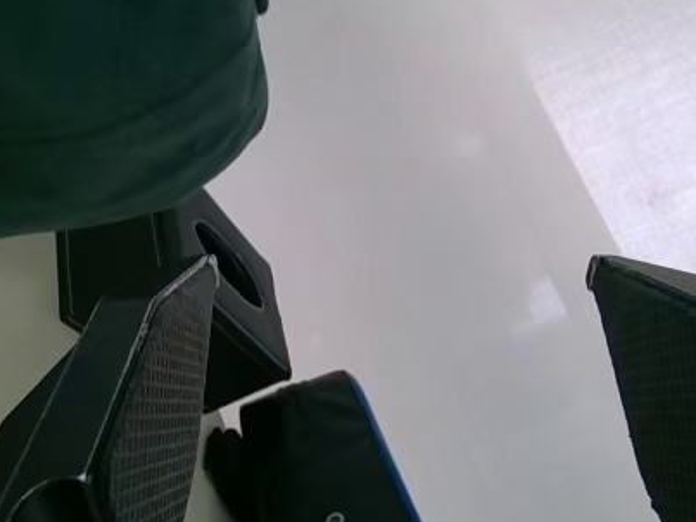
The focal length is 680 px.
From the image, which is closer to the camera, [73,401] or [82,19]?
[73,401]

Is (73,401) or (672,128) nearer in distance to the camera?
(73,401)

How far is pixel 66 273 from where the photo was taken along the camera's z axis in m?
0.460

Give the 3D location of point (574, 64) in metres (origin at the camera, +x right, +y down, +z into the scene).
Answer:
(0.230, -0.200, 0.703)

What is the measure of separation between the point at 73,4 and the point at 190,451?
0.486 ft

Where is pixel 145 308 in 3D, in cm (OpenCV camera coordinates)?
(-2.3, 0.5, 7.7)

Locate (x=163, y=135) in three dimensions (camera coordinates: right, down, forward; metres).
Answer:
(-0.062, -0.042, 0.224)

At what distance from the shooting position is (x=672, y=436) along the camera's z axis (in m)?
0.083

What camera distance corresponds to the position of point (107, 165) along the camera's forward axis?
221 mm

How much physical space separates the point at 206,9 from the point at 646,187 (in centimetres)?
58.7

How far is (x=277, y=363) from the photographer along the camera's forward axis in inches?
20.53

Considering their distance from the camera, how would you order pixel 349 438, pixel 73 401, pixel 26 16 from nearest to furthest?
pixel 73 401, pixel 26 16, pixel 349 438

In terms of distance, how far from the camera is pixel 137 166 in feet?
0.754

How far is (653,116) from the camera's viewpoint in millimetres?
687

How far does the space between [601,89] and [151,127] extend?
591 millimetres

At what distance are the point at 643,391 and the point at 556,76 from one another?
0.671 m

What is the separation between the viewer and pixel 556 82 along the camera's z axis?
2.311 ft

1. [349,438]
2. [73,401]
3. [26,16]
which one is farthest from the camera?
[349,438]

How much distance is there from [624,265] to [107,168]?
17.6 centimetres

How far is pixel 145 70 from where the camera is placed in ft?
0.668

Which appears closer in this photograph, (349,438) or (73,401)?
(73,401)

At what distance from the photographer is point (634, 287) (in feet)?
0.299
